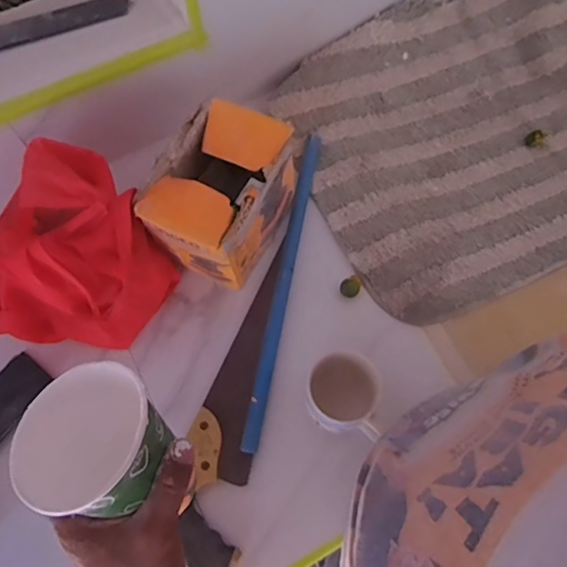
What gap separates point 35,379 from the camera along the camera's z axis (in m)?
0.637

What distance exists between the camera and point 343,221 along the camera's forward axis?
0.724 m

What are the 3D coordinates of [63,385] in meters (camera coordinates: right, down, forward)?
(-0.143, 0.066, 0.330)

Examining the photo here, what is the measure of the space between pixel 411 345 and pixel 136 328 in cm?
35.9

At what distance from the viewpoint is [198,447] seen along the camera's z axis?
0.594 m

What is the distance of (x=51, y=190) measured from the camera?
55.2 centimetres

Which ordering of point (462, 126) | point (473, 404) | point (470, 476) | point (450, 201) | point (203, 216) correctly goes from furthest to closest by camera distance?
1. point (462, 126)
2. point (450, 201)
3. point (203, 216)
4. point (473, 404)
5. point (470, 476)

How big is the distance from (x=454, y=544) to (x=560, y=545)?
0.197ft

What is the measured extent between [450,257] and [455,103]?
0.996ft

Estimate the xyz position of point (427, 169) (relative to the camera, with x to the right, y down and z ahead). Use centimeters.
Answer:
(22.2, -17.5, 78.1)

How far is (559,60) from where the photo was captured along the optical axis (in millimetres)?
863

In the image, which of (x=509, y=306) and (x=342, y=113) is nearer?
(x=509, y=306)

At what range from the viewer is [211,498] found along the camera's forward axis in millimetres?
576

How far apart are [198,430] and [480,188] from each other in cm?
54.8

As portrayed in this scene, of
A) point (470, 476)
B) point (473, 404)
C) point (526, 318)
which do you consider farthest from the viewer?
point (526, 318)

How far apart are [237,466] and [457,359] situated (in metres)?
0.308

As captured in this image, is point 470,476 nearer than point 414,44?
Yes

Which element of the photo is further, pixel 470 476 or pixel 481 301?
pixel 481 301

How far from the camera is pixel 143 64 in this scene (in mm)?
672

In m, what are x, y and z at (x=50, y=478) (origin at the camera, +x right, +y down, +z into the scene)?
(-0.137, 0.115, 0.299)

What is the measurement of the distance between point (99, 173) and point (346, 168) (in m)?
0.352

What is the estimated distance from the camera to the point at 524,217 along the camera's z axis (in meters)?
0.757

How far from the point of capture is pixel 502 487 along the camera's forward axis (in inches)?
9.40
